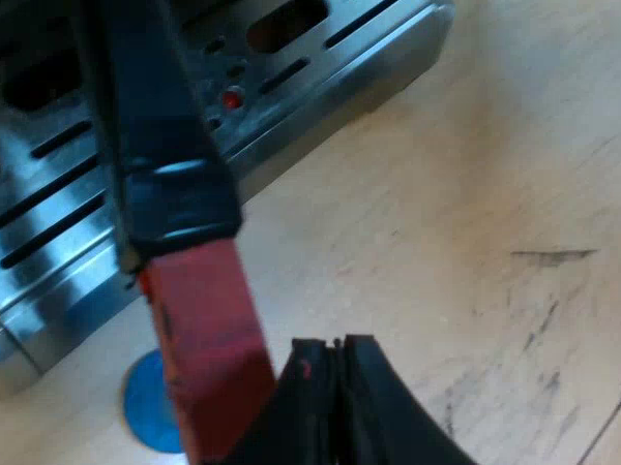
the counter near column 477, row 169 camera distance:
16 in
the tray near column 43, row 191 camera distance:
11 in
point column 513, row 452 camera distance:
14 in
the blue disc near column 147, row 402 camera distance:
12 in
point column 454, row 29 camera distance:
18 in
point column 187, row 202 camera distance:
6 in
